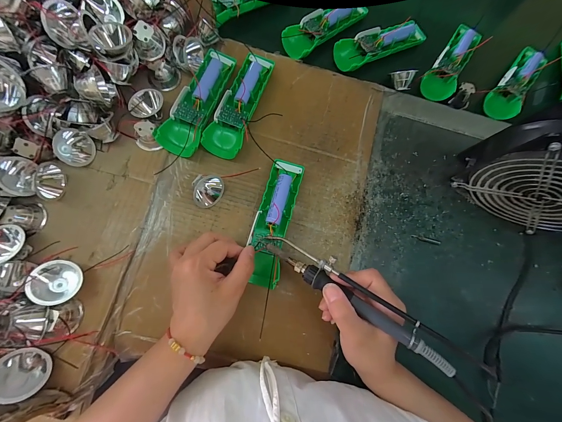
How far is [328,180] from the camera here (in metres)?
0.35

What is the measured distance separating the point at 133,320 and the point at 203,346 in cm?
11.2

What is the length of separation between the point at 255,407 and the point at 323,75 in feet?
1.31

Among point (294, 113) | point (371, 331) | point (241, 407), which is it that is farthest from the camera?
point (294, 113)

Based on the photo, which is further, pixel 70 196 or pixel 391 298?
pixel 70 196

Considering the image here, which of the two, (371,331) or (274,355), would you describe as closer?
(371,331)

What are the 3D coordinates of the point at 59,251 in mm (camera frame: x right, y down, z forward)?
(-250, 46, 277)

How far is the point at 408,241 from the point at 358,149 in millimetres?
146

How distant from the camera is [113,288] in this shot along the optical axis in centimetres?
28.1

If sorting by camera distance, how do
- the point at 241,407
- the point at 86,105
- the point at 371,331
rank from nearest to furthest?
the point at 241,407, the point at 371,331, the point at 86,105

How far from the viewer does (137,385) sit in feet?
0.70

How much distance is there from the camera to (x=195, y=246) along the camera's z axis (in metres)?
0.27

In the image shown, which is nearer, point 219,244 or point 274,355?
point 219,244

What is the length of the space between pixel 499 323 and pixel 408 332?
0.21 meters

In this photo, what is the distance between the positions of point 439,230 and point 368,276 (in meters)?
0.17

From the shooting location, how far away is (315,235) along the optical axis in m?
0.34

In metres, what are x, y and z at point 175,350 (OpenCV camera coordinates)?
(-0.093, 0.122, 0.220)

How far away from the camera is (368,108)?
1.187ft

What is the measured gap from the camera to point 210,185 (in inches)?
12.51

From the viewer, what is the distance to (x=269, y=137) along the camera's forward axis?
1.147ft

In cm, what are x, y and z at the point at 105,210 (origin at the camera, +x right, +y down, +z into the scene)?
(-21.0, -0.1, 29.5)

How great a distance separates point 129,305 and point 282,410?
0.20m

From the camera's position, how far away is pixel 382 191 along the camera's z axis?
35.6 centimetres
